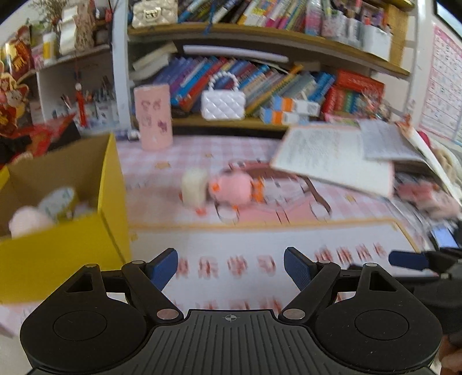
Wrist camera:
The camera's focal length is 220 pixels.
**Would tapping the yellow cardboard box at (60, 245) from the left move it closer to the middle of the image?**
yes

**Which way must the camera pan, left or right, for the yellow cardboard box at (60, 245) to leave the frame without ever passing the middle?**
right

